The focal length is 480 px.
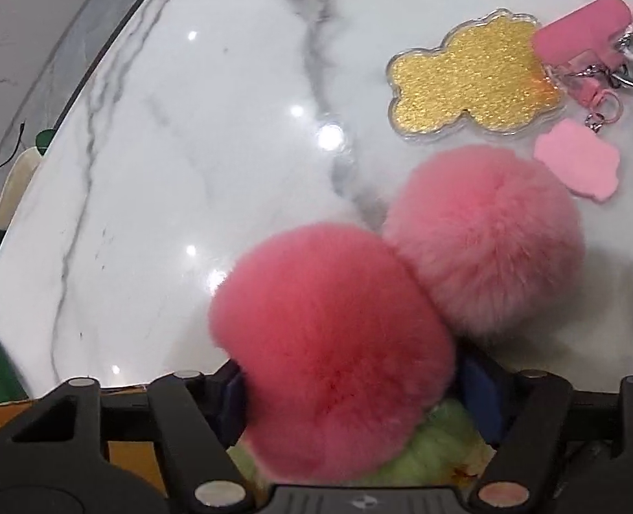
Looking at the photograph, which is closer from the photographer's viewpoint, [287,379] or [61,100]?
[287,379]

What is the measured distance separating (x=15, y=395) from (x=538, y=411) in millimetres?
301

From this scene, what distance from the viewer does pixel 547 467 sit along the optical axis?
65mm

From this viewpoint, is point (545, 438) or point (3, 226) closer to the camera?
point (545, 438)

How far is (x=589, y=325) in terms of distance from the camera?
0.15 meters

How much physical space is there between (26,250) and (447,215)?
0.27 metres

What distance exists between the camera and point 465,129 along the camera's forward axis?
16.9 cm

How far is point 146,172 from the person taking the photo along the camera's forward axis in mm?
234

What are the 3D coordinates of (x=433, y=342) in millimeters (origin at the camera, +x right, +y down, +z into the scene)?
(30, 23, 123)

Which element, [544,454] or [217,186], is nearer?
[544,454]

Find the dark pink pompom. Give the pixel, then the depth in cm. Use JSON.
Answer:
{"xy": [332, 357], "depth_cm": 11.7}

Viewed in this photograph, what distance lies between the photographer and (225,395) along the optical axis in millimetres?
110

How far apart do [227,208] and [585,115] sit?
0.497 feet

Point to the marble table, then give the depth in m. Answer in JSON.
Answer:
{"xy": [206, 78], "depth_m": 0.224}

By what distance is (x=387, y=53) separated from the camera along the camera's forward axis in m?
0.19

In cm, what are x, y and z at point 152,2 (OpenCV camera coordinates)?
(-10.2, -15.1, 25.1)

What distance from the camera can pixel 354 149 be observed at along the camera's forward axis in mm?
188

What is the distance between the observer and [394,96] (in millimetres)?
182

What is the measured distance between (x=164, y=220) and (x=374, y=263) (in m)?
0.13
